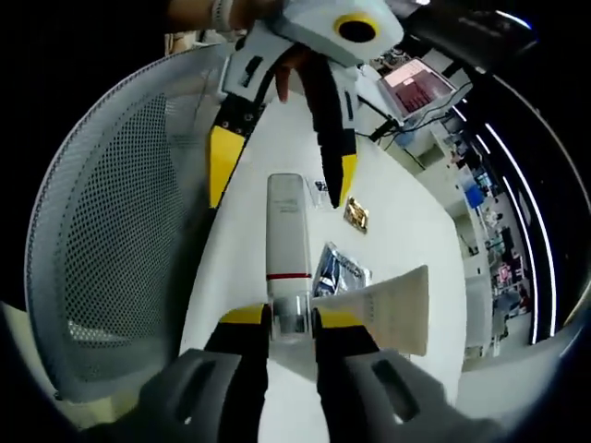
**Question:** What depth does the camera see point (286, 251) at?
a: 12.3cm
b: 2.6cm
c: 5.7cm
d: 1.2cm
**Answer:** a: 12.3cm

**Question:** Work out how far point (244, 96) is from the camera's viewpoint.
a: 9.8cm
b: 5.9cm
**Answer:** a: 9.8cm

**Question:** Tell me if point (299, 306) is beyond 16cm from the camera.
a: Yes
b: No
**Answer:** b: No

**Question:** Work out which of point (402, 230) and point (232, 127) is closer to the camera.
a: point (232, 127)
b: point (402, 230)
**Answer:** a: point (232, 127)

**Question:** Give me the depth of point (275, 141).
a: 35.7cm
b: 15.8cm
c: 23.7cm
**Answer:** a: 35.7cm

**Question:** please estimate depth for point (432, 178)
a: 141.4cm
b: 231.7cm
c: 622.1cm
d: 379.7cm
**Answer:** b: 231.7cm

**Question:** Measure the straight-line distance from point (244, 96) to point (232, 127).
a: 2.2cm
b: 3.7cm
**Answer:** a: 2.2cm

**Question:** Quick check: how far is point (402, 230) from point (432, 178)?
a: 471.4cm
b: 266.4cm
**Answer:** b: 266.4cm

